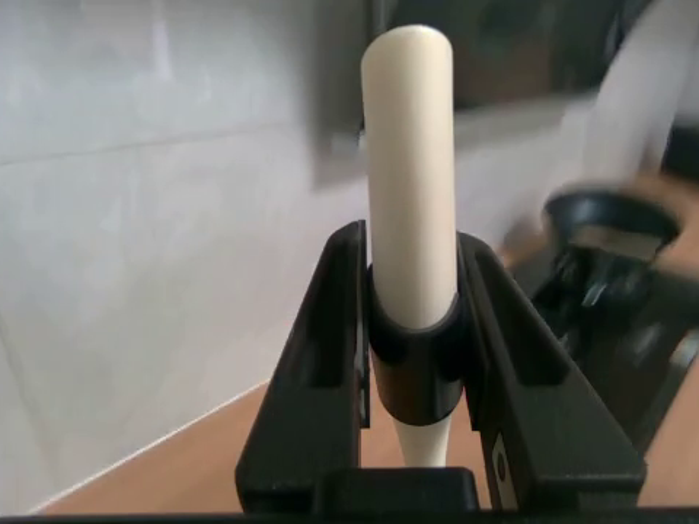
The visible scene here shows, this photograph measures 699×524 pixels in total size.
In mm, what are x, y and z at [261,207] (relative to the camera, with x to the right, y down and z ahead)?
(-124, -78, 679)

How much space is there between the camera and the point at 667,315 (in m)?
0.879

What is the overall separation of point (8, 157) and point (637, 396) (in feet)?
2.794

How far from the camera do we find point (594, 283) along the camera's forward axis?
88.7 centimetres

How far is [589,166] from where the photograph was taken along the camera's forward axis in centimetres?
138.7

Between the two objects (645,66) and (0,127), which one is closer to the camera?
(0,127)

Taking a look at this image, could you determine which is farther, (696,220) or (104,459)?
(696,220)

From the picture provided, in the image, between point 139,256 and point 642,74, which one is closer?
point 139,256

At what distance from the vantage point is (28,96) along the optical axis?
452mm

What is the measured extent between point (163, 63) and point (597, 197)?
1.004m

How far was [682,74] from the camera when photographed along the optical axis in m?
1.722

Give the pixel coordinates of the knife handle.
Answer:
(407, 146)

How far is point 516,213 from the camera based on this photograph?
117.6 centimetres

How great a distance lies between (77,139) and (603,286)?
880 mm

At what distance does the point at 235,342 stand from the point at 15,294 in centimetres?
29.7

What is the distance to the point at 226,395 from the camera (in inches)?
28.99

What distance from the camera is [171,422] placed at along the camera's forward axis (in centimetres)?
68.0

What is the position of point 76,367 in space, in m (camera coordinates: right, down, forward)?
(-0.320, 0.124, 0.564)
